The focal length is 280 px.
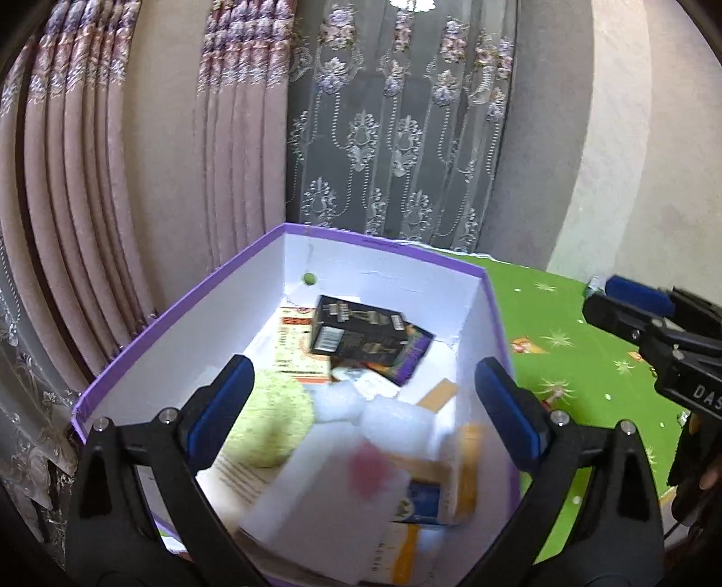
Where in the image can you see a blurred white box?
[334,492]

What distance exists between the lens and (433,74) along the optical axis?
68.1 centimetres

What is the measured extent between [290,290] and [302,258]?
5.1 centimetres

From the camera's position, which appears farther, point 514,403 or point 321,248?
point 321,248

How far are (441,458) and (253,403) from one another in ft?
0.530

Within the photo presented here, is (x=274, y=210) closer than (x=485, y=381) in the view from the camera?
No

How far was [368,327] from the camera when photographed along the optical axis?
25.0 centimetres

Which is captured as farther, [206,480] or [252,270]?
[252,270]

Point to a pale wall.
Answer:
(640, 158)

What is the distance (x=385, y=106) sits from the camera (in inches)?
31.04

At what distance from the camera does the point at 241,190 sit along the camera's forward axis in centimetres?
79.7

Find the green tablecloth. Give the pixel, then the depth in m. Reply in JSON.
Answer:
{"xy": [564, 325], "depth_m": 0.422}

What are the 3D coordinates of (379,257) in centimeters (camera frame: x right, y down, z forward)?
(2.2, -4.4, 32.7)

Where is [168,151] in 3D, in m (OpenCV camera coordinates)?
(-0.550, -0.408, 0.567)

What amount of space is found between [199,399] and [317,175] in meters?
0.985

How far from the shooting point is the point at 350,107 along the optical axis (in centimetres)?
81.1

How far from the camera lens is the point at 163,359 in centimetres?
16.9

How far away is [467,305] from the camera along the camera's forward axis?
322 mm

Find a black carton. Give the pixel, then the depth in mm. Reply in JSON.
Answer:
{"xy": [356, 332], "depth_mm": 244}

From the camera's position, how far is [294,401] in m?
0.180

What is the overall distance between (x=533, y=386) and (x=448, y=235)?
74.4 centimetres
